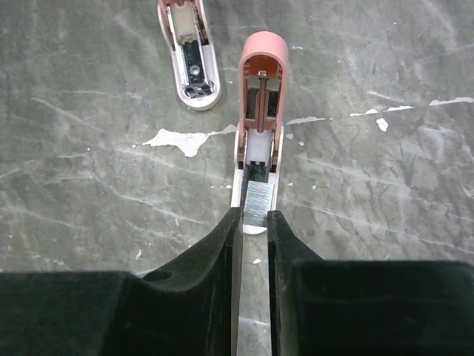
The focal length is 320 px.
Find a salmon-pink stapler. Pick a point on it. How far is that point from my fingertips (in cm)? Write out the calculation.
Where the fingertips would meet: at (257, 217), depth ≈ 14.9 cm
Salmon-pink stapler: at (186, 30), depth ≈ 19.2 cm
Ahead = object depth − fingertip depth = 19.2 − 14.9 = 4.3 cm
Right of the fingertips ≈ -4.4 cm
Down from the fingertips ≈ -10.6 cm
Distance = √(ahead² + right² + down²) = √(4.3² + (-4.4)² + (-10.6)²) = 12.3 cm
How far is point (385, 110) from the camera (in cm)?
20.8
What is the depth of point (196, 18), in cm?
19.0
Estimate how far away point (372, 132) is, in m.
0.207
